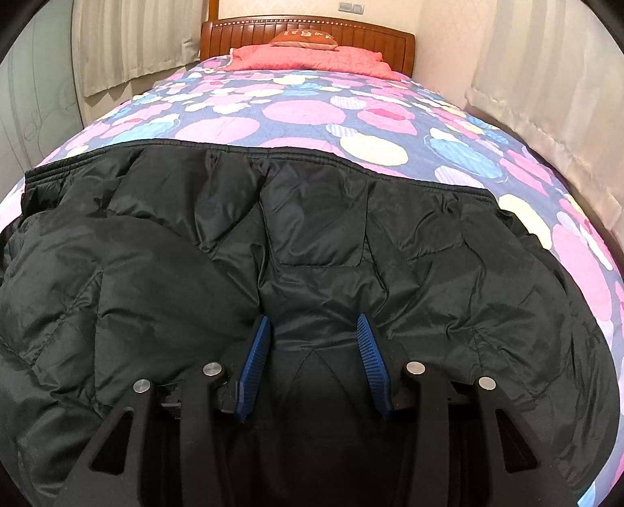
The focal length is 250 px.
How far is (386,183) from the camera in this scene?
17.7cm

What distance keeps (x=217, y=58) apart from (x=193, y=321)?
1.778m

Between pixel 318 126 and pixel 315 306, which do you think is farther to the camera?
pixel 318 126

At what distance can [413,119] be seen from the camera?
1.475 ft

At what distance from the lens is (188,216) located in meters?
0.146

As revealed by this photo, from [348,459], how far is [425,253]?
0.123m

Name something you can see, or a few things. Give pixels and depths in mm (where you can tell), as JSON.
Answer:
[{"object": "spotted bedspread", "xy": [296, 110], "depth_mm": 408}, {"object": "headboard", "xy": [239, 34]}]

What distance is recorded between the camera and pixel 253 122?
35.3 centimetres

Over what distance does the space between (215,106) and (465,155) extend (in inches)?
19.79

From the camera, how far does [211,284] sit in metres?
0.124

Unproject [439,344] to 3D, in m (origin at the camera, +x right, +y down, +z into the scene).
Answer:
(0.068, 0.048, 0.113)

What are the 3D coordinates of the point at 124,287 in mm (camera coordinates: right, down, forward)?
(-96, 17, 100)

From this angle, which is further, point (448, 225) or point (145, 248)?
point (448, 225)

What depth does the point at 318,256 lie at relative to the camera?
0.448 ft

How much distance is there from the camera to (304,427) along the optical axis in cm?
8.7

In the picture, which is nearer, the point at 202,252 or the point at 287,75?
the point at 202,252

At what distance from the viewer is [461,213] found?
0.164m
